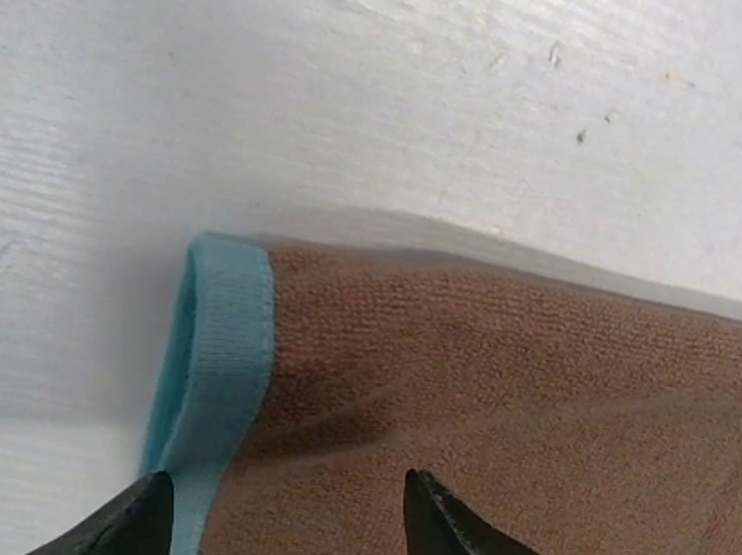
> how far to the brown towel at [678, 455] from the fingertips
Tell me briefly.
10.8 cm away.
